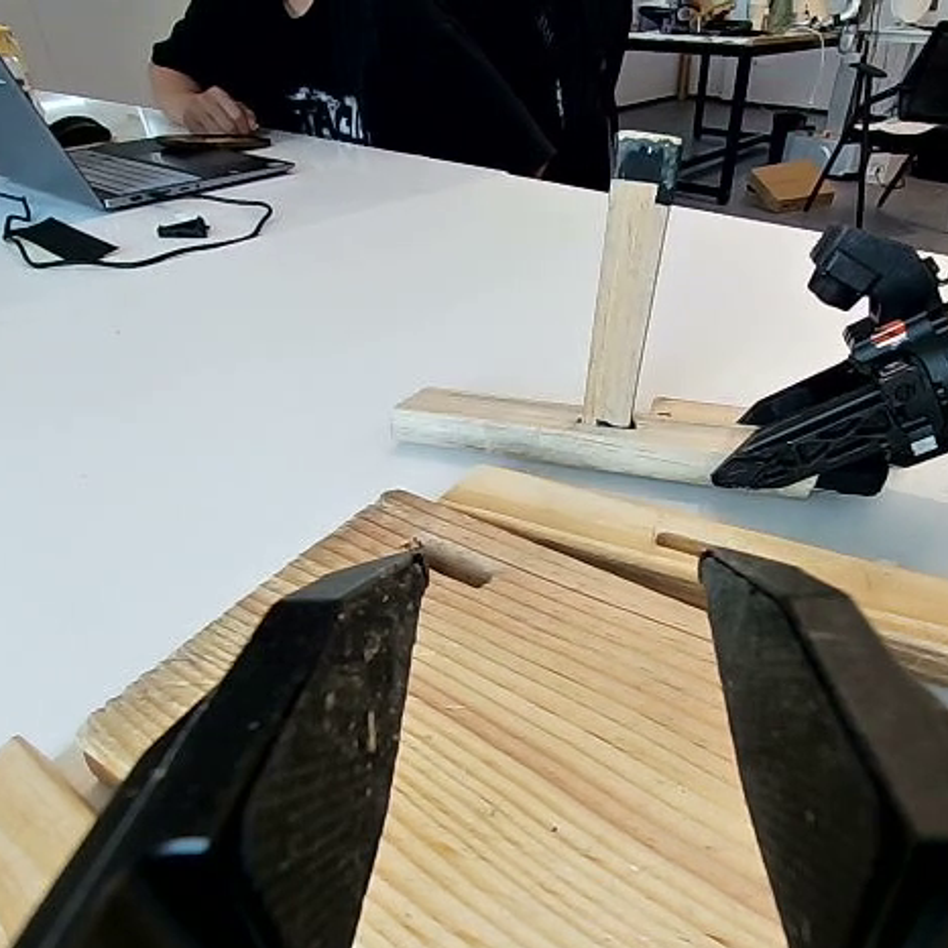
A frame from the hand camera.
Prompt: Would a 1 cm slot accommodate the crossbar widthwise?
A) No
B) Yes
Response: A)

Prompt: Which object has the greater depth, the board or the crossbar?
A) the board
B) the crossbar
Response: B)

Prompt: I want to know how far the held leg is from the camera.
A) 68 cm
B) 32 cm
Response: B)

